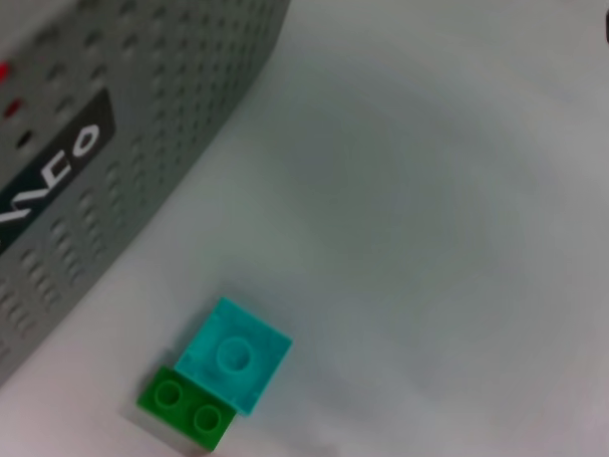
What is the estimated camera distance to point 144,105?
156 millimetres

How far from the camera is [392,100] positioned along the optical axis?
11.26 inches

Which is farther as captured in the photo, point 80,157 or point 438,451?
point 438,451

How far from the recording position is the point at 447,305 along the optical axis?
0.25 metres

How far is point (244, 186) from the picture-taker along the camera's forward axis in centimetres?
25.2

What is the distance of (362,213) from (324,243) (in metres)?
0.02

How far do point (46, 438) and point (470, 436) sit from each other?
0.497 ft

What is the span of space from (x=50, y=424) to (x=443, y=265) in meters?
0.16

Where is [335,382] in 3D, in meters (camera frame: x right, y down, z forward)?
(0.012, 0.058, 0.230)

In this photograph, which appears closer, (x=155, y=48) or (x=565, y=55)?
(x=155, y=48)

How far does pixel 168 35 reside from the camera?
145 mm

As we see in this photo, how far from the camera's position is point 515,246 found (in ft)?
0.89

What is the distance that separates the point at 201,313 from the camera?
0.23m

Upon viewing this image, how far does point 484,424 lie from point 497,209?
3.72 inches

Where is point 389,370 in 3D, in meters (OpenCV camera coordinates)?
(0.033, 0.055, 0.236)

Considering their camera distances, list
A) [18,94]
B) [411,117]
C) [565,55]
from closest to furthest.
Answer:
[18,94] → [411,117] → [565,55]

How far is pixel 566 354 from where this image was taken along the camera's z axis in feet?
0.84

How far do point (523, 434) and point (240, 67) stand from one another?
176mm

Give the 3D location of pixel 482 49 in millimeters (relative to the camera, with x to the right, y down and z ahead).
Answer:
(89, -90, 311)

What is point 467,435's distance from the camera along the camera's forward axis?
234 mm

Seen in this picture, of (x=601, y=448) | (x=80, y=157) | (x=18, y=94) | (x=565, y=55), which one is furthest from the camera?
(x=565, y=55)

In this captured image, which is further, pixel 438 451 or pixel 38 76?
pixel 438 451

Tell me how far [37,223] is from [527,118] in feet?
0.79
